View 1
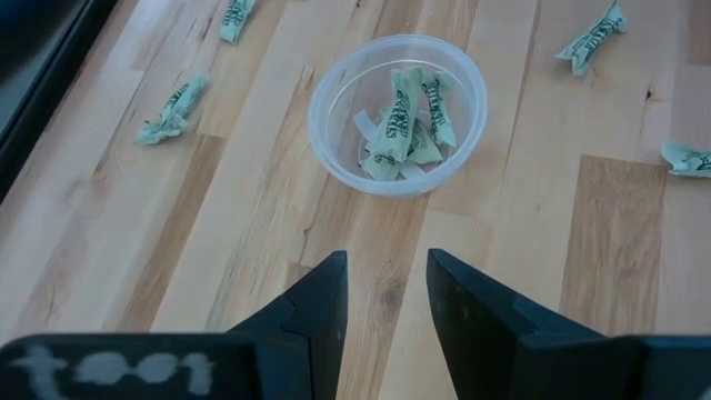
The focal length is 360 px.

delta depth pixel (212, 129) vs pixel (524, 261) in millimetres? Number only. 95
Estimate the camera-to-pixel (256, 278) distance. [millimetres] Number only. 258
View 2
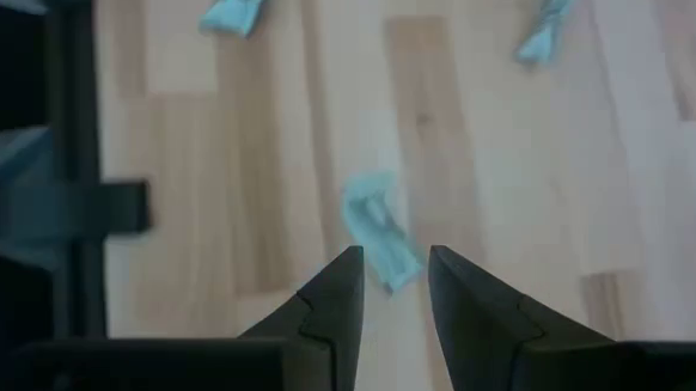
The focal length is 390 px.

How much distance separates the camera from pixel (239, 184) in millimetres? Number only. 189
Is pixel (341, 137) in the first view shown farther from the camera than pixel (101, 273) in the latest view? Yes
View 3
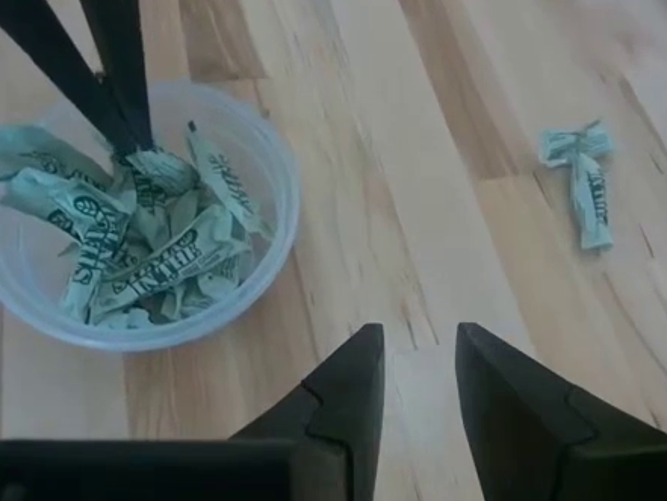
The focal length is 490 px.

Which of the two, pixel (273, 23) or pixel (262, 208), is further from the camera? pixel (273, 23)
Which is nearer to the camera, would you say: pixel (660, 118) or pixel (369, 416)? pixel (369, 416)
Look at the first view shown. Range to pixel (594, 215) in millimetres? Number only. 216
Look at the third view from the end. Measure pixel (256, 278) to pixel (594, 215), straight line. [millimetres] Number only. 226
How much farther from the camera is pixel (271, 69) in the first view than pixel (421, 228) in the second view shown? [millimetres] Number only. 121
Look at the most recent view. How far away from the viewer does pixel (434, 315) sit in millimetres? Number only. 223
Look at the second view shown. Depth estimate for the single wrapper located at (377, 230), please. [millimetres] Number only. 186
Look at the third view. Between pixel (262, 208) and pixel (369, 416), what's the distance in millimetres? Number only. 126
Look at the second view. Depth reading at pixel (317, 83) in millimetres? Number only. 201
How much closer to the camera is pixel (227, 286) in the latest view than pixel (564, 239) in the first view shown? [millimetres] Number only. 39
